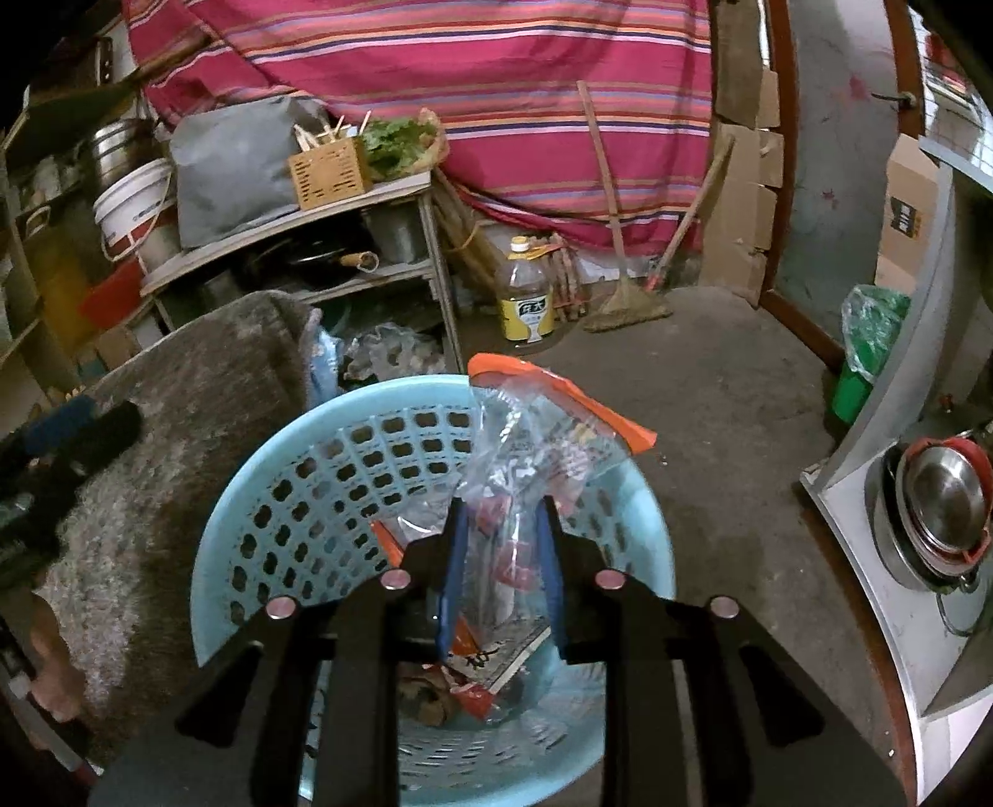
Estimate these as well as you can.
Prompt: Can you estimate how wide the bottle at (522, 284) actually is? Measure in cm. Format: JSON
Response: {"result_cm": 14.9}

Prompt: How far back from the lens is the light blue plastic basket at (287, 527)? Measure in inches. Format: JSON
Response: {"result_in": 8.9}

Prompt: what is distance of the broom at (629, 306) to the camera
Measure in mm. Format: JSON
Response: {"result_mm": 1177}

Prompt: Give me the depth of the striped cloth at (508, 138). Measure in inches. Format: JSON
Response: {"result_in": 36.9}

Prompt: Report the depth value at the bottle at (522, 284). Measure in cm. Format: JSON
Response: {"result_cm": 101.3}

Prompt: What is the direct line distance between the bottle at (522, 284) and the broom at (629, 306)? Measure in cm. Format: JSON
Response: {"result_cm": 39.9}

